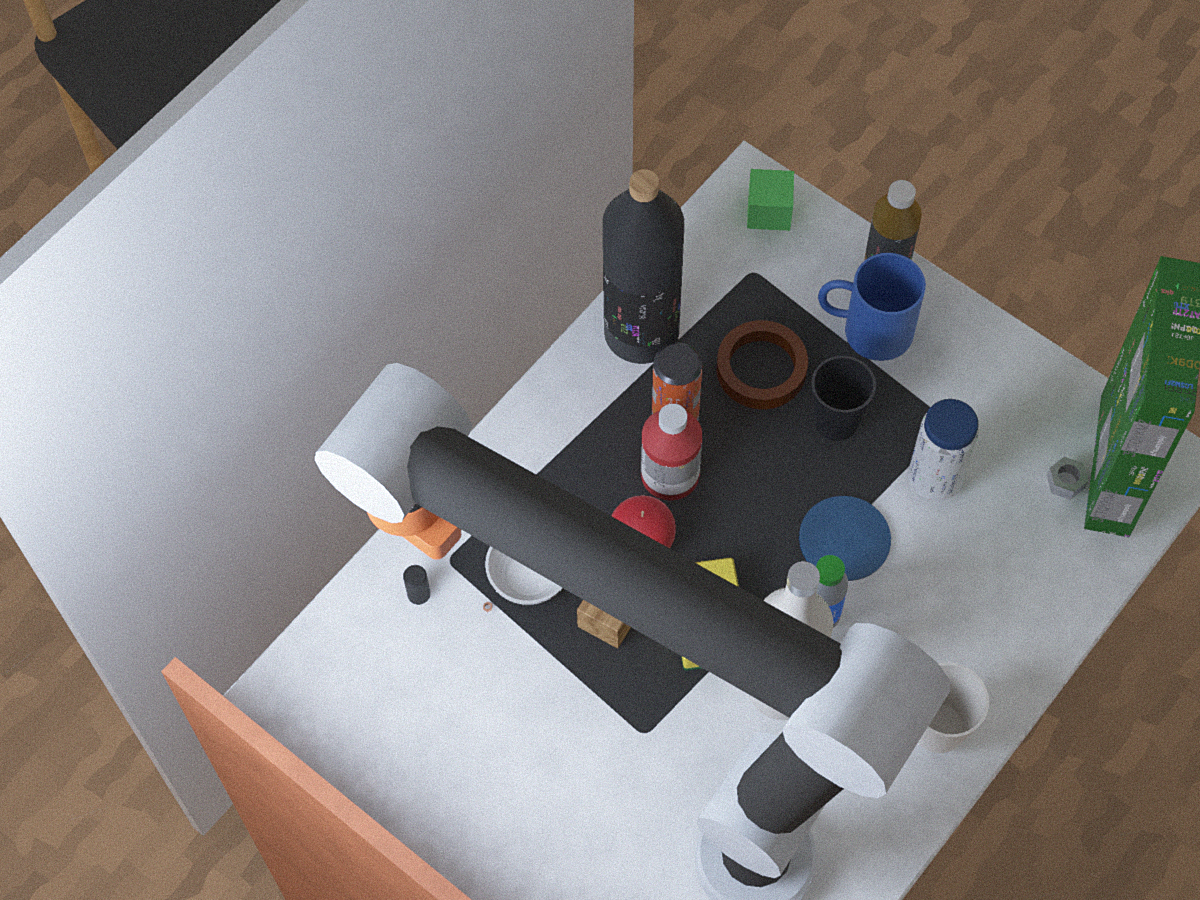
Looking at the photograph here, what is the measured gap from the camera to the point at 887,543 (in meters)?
2.36

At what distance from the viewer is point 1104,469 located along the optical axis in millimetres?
2295

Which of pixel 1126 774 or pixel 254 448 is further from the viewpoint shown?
pixel 1126 774

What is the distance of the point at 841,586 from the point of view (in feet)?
7.34

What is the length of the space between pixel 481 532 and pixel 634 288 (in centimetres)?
61.0

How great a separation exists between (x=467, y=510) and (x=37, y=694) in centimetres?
158.1

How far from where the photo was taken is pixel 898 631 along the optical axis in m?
2.32

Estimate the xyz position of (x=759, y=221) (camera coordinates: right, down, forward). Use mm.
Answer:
(189, -271, 2536)

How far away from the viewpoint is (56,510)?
2.15 meters

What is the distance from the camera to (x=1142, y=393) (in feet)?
6.95

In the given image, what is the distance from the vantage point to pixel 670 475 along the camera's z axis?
2.33 meters

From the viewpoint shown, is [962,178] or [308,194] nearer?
[308,194]

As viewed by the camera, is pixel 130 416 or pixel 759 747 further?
pixel 130 416

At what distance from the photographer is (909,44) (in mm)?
3662

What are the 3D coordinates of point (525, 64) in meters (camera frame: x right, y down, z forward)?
(-0.084, -0.437, 2.423)

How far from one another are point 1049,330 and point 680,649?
184.7 cm

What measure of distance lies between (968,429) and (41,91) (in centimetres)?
199.8
